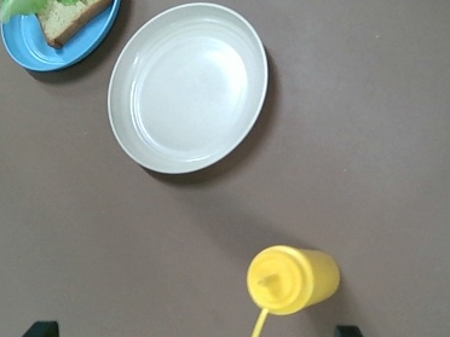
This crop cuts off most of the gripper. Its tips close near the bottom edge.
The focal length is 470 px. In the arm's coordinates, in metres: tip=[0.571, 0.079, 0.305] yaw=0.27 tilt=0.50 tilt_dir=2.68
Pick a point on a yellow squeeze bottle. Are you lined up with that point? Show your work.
Yellow squeeze bottle: pixel (289, 278)
Where the gripper would land: (309, 299)
Error right in the image ≈ -0.008 m
Error up in the image ≈ 0.015 m
Image right, in the arm's axes = (cos(yaw), sin(yaw)) = (cos(0.27), sin(0.27)) = (0.964, 0.267)
Image up, in the arm's axes = (-sin(yaw), cos(yaw)) = (-0.267, 0.964)
Move = error right × image right + error up × image up = -0.008 × (0.964, 0.267) + 0.015 × (-0.267, 0.964) = (-0.012, 0.012) m
Target = tip + move = (0.571, 0.079) + (-0.012, 0.012) = (0.559, 0.091) m
Length of the move = √((-0.012)² + 0.012²) = 0.017 m
Lined up (within 0.02 m)? 0.017 < 0.02, so yes
